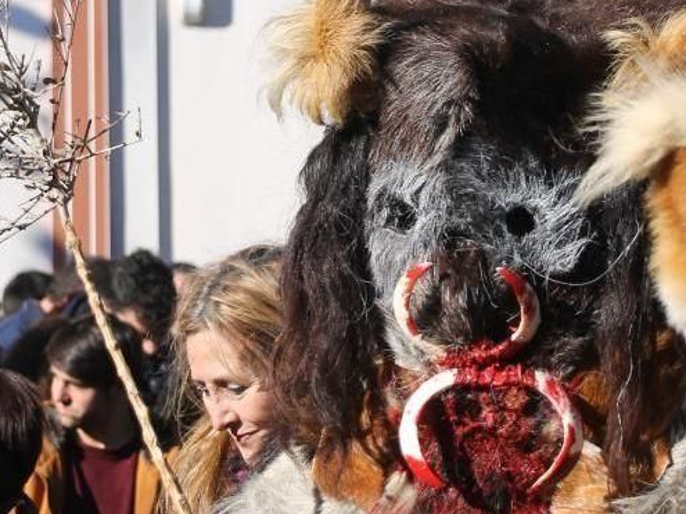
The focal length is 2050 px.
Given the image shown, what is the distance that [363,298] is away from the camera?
2.77 m

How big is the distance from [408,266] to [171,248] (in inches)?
313

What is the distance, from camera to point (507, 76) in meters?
2.74

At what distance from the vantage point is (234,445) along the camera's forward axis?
3730 mm

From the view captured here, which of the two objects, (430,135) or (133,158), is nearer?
(430,135)

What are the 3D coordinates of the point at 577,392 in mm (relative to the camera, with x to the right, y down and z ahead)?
(307, 178, 2687)

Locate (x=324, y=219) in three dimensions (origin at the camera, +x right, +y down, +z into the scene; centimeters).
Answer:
(-2, -5, 280)

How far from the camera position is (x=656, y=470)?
2662 millimetres

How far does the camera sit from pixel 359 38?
2744 mm

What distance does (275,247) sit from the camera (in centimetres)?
377

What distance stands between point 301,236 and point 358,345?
0.18m

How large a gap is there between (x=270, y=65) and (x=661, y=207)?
1.07 metres

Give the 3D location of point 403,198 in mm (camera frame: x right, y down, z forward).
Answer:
(81, -77, 2723)

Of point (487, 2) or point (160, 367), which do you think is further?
point (160, 367)

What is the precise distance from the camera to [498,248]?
8.85 feet

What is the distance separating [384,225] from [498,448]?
0.34 meters

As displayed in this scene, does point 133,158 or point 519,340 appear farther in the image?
point 133,158

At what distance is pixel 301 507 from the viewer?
2.84m

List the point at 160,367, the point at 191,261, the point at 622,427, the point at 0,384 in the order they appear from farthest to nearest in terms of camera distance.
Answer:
1. the point at 191,261
2. the point at 160,367
3. the point at 0,384
4. the point at 622,427

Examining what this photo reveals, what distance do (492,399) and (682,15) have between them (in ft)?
1.82

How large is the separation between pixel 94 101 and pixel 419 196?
788 cm

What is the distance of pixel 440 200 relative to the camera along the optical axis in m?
2.70

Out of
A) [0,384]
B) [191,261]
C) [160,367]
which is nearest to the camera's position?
[0,384]
